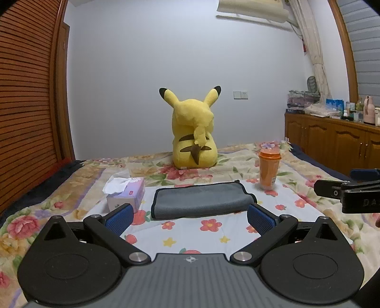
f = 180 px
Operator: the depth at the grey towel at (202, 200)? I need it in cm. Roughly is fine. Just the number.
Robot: 52
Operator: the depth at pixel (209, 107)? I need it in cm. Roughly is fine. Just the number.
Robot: 94
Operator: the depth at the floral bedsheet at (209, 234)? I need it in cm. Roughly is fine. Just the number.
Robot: 39
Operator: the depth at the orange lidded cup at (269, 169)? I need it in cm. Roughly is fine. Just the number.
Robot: 56
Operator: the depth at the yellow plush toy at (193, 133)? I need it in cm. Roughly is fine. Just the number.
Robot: 83
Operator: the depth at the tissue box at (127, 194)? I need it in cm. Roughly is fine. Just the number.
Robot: 48
